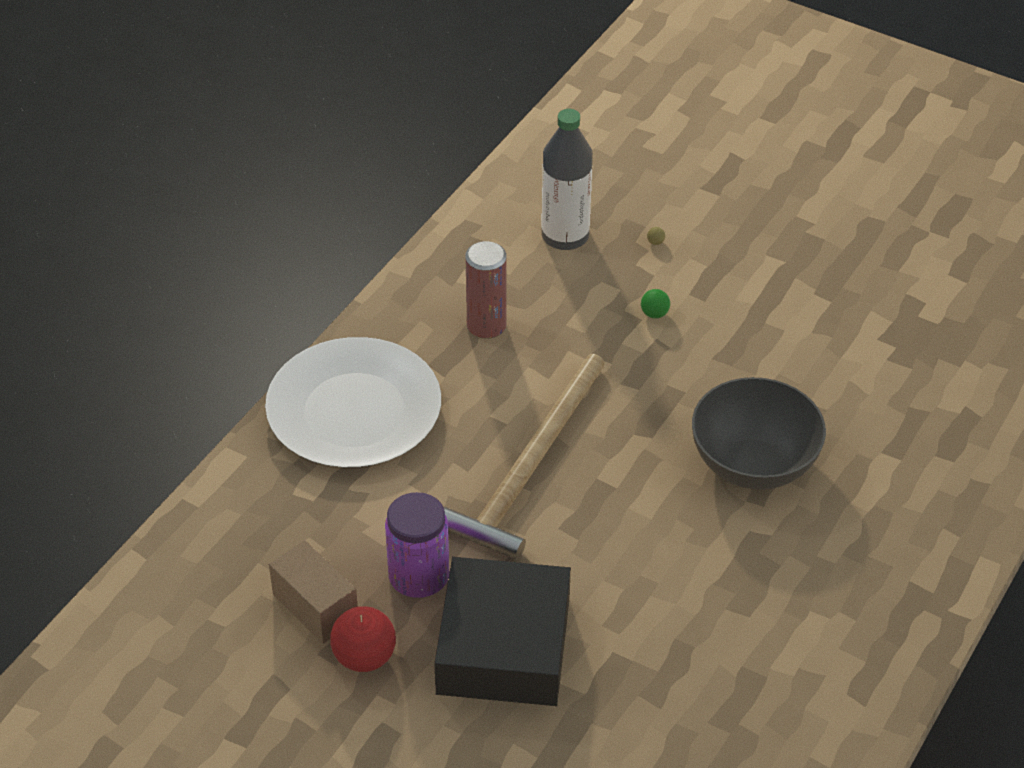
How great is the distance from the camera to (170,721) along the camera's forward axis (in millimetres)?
2251

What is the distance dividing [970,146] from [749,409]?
65.5 cm

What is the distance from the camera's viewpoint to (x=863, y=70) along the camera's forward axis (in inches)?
119.96

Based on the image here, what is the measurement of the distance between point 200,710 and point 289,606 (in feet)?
0.541

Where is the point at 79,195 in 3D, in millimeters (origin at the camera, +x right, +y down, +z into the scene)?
(-816, -355, 3781)

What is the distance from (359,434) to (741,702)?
1.981 feet

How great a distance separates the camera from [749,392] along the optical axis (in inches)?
99.72

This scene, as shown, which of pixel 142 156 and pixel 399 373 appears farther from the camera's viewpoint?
pixel 142 156

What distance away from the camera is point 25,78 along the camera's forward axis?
4017 mm

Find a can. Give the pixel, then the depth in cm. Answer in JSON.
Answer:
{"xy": [486, 289], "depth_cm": 258.6}

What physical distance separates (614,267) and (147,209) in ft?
4.291

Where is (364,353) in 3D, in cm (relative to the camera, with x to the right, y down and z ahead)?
(-19.3, -4.0, 262.0)

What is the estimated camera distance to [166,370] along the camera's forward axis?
136.79 inches

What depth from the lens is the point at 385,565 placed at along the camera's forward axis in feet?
7.880

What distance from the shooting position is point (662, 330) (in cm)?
267.0

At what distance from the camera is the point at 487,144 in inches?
152.94

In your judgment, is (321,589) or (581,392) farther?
(581,392)

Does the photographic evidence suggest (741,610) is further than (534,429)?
No

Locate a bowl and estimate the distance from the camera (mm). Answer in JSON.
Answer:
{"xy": [758, 432], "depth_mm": 2539}
